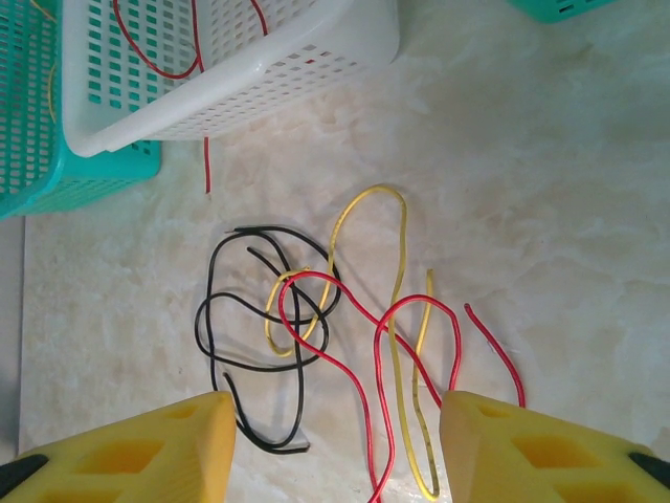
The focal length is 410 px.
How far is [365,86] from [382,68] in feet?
0.053

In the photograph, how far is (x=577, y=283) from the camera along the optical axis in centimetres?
19.9

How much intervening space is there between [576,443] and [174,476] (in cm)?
6.5

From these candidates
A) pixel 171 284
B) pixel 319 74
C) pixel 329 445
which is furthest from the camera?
pixel 171 284

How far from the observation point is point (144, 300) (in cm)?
41.4

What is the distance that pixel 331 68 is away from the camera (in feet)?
0.793

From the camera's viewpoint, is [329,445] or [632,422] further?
[329,445]

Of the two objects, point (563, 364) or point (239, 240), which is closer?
point (563, 364)

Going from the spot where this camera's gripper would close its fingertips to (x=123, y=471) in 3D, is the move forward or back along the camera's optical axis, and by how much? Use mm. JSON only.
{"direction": "back", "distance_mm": 23}

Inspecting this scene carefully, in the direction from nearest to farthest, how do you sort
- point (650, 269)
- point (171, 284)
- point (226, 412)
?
point (226, 412) < point (650, 269) < point (171, 284)

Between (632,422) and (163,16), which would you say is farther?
(163,16)

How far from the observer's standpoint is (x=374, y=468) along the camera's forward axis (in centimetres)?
25.4

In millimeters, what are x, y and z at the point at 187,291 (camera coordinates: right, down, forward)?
(-134, 33, 374)

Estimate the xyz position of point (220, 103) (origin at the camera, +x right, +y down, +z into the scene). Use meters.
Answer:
(-0.072, -0.095, 0.256)

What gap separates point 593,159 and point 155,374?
39.2 centimetres

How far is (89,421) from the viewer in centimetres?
46.4

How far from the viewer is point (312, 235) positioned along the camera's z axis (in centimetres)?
29.5

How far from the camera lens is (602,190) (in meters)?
0.195

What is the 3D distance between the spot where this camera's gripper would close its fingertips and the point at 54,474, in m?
0.054

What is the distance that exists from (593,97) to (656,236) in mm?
73

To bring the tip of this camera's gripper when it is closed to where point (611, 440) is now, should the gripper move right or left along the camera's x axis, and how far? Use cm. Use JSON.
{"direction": "right", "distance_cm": 4.5}

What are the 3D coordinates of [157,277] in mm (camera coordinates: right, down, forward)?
(-174, 21, 403)

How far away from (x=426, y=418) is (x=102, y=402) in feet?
1.251

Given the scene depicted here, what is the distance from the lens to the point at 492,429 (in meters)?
0.071

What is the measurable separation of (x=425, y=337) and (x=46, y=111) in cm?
54.4

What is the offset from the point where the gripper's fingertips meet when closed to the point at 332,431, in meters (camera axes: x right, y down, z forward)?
(-0.003, 0.082, 0.181)

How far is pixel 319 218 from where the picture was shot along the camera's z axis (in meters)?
0.292
